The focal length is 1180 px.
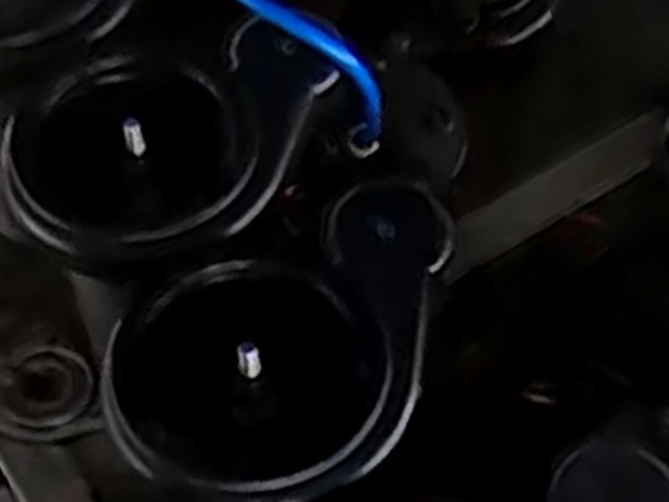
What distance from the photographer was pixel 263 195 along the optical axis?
522 millimetres

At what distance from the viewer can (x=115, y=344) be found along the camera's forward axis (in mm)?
476

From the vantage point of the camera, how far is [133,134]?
532 mm

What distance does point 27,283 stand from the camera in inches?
28.50

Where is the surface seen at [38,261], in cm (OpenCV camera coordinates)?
(-18.2, 0.7, 72.4)

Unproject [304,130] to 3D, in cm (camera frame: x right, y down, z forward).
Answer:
(-1.4, -5.6, 55.8)

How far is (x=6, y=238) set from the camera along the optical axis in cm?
72.6

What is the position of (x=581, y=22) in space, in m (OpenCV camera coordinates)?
(0.196, -0.180, 0.963)

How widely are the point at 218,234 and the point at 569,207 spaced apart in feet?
1.068

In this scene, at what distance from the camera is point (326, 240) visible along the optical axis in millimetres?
497

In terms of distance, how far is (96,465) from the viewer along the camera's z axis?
2.086 ft

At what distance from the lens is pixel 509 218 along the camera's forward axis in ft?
2.424

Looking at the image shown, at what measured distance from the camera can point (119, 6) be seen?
59.7 cm

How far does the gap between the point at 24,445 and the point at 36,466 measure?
14mm

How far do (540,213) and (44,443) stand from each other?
13.30 inches

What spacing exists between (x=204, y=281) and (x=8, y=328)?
218mm
